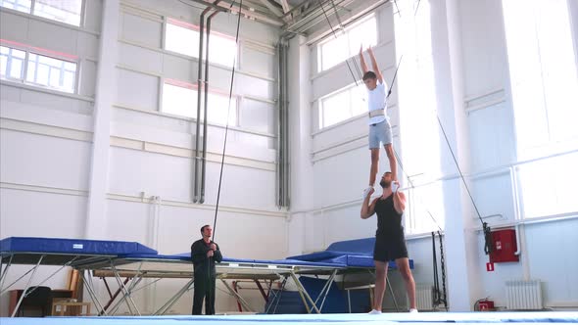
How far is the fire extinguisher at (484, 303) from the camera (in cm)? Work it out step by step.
Opposite edges: (473, 305), (494, 304)
Physical span ≈ 32.2 cm
Span in the image = √((494 - 473)² + (305 - 304)²) = 21 px
Focal length ≈ 550 px
Distance from the camera = focal length × physical span / span in the image = 550 × 32.2 / 21 = 843.3 cm
